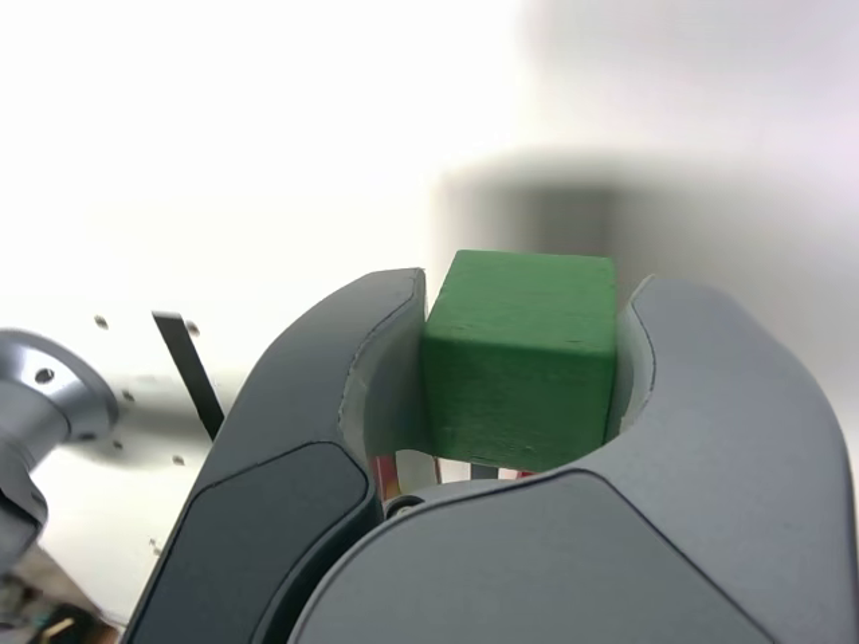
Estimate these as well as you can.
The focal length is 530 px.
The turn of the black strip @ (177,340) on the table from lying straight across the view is 85°.
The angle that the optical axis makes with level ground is 51°.
